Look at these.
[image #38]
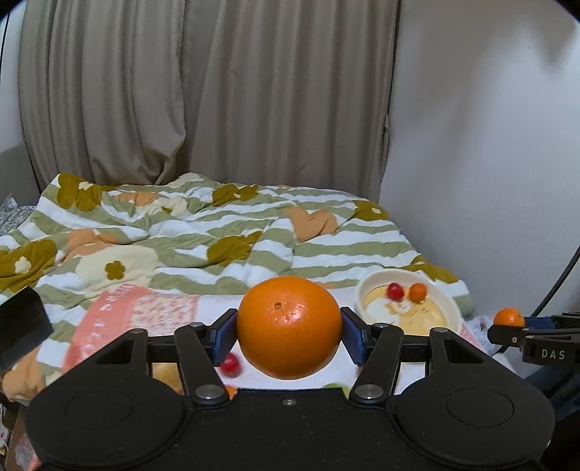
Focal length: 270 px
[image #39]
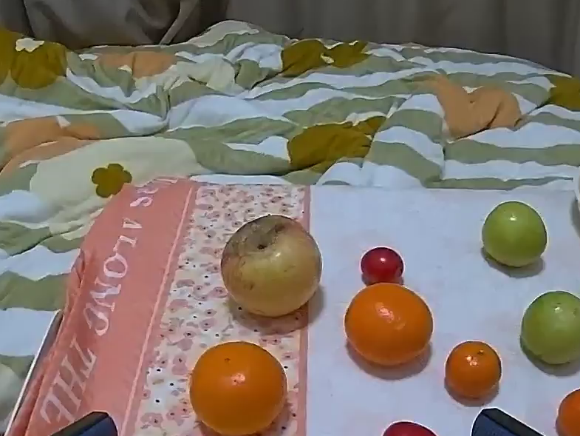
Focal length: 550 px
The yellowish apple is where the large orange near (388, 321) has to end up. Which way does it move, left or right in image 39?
left

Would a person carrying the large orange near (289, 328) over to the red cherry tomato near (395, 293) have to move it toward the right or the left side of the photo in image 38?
right

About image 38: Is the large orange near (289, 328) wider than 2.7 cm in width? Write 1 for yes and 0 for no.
1

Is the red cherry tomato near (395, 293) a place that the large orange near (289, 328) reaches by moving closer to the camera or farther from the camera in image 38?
farther

